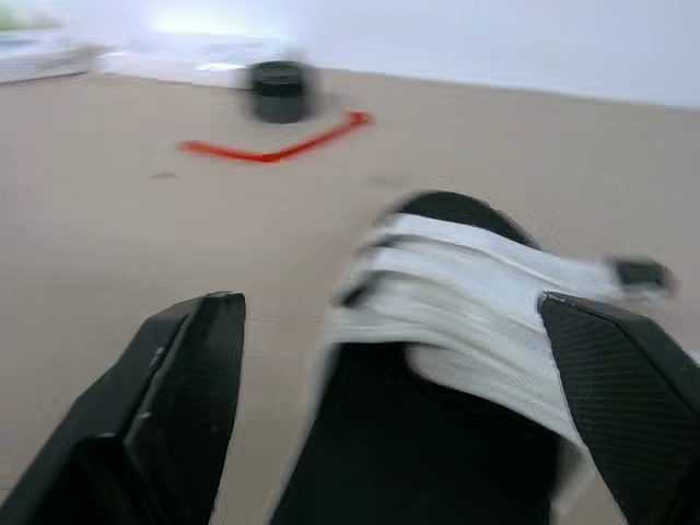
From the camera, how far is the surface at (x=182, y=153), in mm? 351 millimetres
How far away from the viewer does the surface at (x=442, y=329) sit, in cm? 15.8 centimetres
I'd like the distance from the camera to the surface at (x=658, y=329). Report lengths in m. 0.073 metres
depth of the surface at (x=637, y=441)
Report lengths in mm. 68 millimetres
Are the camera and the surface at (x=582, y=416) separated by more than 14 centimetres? nope
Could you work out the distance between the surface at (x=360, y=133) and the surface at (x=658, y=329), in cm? 34.8 centimetres
